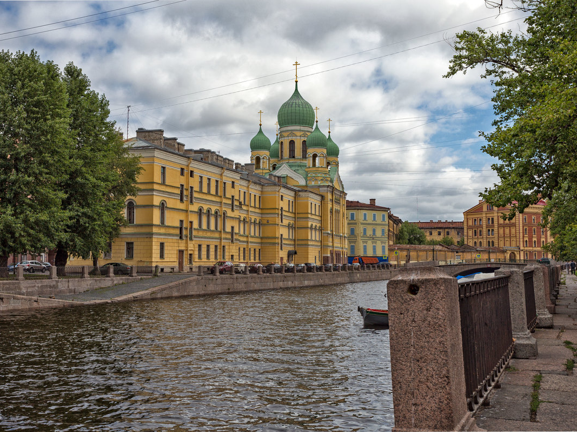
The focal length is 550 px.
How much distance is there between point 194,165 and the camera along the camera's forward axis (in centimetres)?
5104

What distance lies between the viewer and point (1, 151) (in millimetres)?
28268

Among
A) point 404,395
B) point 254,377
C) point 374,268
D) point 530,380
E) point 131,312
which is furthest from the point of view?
point 374,268

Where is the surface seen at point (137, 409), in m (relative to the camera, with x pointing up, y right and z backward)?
(-3.25, -2.53, -9.24)

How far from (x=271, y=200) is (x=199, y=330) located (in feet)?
163

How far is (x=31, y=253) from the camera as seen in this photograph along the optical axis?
30.1m

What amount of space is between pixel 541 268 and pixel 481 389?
8.22m

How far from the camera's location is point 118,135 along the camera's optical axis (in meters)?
39.6

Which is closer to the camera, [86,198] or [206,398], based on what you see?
[206,398]

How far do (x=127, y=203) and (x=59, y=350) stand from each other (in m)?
32.6

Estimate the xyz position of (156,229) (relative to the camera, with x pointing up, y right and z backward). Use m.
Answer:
(-1.09, -10.91, -45.43)

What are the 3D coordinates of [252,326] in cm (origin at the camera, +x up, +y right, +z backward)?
(-405, -131, -2029)

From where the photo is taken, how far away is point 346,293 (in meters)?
42.7

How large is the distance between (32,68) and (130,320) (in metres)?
16.5

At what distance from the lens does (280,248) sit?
6968 cm

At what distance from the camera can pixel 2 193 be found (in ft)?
94.3

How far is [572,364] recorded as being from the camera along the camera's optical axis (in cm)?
855

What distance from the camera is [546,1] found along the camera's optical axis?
1781 cm

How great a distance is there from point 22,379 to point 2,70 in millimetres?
23003

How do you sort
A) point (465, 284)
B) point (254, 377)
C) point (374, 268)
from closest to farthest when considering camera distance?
1. point (465, 284)
2. point (254, 377)
3. point (374, 268)

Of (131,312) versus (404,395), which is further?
(131,312)

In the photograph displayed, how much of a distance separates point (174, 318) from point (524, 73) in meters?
16.0

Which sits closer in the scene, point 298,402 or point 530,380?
point 530,380
